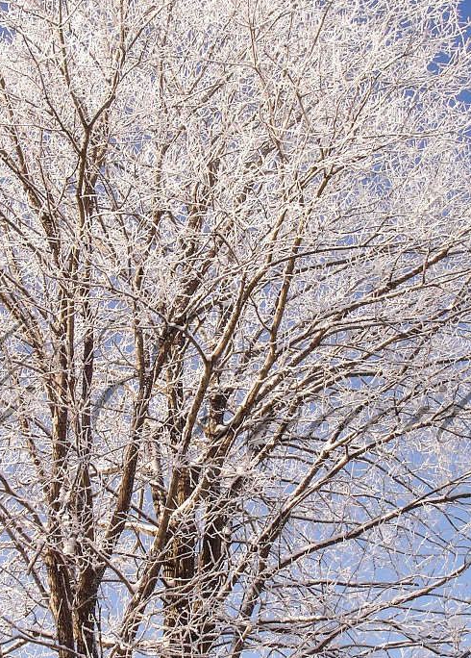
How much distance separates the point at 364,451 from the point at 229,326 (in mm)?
1226

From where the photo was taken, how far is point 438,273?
702cm

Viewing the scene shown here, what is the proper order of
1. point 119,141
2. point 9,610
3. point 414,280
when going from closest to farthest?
point 9,610
point 119,141
point 414,280

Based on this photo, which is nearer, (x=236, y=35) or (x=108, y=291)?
(x=108, y=291)

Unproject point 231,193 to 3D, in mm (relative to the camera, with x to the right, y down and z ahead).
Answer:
(-31, -802, 5622)

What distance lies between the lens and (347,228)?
6.83m

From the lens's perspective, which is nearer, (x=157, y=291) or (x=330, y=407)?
(x=157, y=291)

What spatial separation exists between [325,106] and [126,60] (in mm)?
1370

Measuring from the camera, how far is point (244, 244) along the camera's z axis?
19.9ft

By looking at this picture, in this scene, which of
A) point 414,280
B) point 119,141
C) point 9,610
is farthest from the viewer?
point 414,280

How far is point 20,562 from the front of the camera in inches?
203

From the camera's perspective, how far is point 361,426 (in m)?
5.72

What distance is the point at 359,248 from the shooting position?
6769 mm

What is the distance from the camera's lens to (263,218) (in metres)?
5.59

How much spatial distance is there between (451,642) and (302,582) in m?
0.91

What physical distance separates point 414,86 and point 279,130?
1.62 meters

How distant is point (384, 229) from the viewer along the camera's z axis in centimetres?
683

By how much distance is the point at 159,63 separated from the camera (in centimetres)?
575

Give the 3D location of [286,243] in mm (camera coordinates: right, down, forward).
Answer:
(309, -516, 5770)

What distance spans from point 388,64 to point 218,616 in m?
3.75

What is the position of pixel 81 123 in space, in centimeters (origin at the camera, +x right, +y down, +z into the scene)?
(-95, -125, 570)

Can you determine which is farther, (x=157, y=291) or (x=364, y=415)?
(x=364, y=415)

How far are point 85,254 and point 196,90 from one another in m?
1.82
